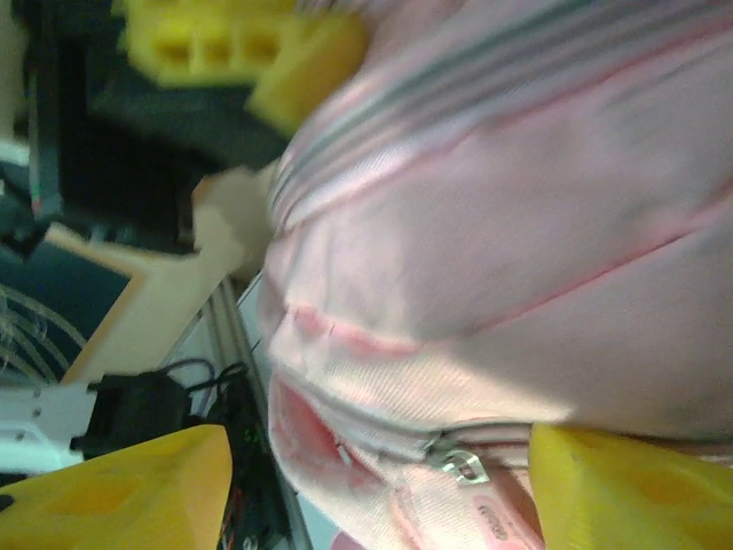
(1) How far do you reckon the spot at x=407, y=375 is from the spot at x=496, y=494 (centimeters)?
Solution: 3.3 centimeters
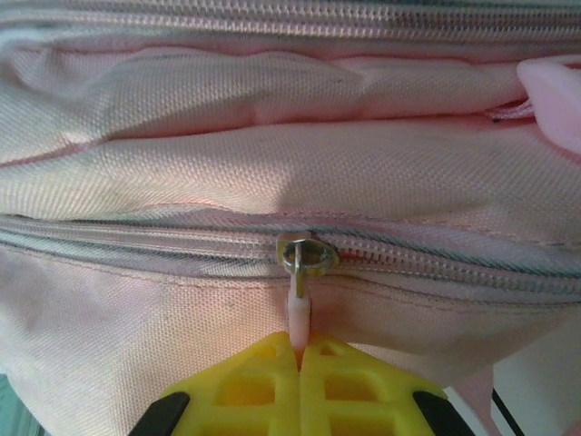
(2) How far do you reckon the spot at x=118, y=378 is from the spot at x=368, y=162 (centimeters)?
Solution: 9.0 centimeters
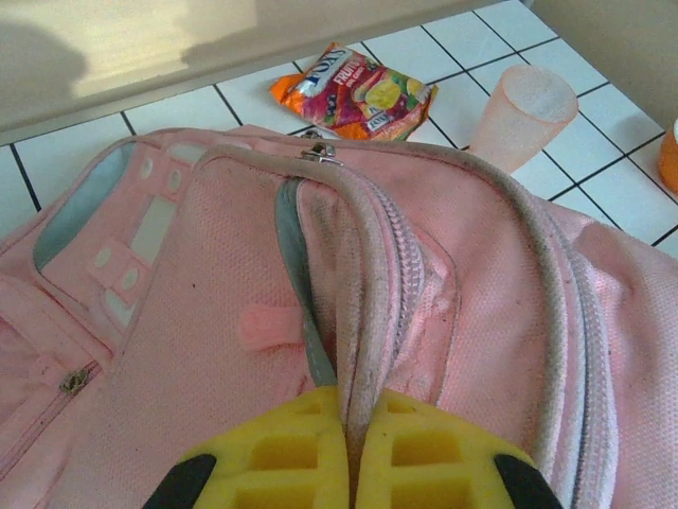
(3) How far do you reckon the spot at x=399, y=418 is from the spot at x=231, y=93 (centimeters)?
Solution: 44.8 centimeters
